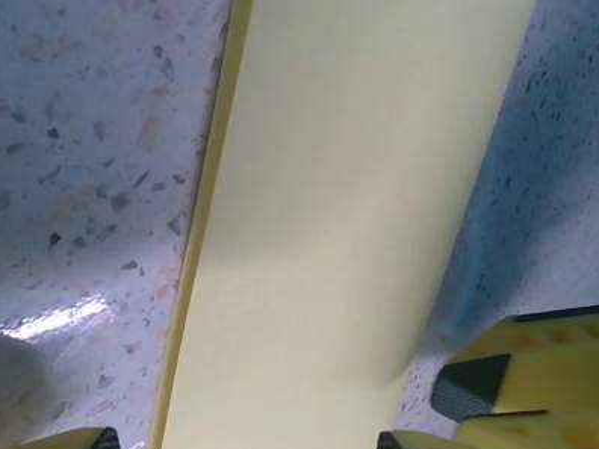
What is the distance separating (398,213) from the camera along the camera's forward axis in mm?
150

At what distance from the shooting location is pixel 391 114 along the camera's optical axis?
0.438ft

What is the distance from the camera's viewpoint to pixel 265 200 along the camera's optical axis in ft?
0.375

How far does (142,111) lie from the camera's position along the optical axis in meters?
0.088

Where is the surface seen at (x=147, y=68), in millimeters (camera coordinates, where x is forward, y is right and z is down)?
(86, -23, -23)

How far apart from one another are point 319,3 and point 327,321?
0.073 metres

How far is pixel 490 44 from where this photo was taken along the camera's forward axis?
154 millimetres

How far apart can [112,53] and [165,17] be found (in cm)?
1.0

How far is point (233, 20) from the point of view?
9.5 cm

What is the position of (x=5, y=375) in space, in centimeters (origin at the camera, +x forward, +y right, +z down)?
(8.4, -4.4, 2.3)

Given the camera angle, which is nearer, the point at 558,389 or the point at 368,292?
the point at 368,292

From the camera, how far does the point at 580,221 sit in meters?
0.285

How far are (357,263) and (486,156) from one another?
0.066 m

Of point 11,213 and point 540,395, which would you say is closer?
point 11,213

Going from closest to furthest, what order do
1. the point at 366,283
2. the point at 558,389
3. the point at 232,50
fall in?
the point at 232,50 → the point at 366,283 → the point at 558,389

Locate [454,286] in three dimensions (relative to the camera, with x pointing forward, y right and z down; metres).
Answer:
(0.202, 0.051, 0.021)

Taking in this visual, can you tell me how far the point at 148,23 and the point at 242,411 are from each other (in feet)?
0.285

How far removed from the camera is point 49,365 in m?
0.090

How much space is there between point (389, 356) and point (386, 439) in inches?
3.62

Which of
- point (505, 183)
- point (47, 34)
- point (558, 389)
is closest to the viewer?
point (47, 34)

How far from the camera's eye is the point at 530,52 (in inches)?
7.20

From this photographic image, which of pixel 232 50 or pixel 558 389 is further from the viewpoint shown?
pixel 558 389

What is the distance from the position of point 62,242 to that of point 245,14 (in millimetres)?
47
